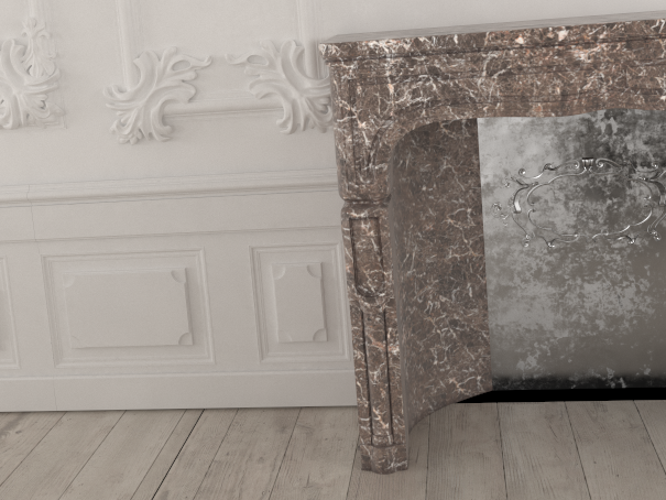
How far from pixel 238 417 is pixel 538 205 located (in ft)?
4.01

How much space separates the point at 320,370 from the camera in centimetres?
332

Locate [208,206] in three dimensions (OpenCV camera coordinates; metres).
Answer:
(-0.41, -0.14, 3.20)

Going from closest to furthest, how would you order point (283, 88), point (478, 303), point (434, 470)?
point (434, 470) < point (283, 88) < point (478, 303)

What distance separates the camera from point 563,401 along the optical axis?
327 centimetres

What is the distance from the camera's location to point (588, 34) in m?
2.48

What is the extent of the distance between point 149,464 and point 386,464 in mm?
738

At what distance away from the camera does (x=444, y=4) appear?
297 cm

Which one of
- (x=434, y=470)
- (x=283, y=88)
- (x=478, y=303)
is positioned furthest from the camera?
(x=478, y=303)

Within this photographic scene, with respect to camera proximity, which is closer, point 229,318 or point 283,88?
point 283,88

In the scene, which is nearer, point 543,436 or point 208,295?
point 543,436

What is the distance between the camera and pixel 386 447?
9.43ft

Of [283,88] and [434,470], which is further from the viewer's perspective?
[283,88]

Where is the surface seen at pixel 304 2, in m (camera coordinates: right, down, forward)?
(-0.09, -0.77, 2.98)

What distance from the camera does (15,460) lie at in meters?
3.14

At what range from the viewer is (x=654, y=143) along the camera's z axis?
3111 mm

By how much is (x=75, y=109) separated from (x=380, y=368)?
1.33 m

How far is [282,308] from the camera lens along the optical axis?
3.27 m

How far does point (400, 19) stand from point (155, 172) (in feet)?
3.13

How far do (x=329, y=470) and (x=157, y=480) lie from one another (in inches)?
19.9

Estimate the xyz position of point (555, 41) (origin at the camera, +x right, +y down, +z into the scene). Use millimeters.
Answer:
(578, -541, 2497)

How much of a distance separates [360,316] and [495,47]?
0.84 m

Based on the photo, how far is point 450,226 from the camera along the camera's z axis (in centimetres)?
318
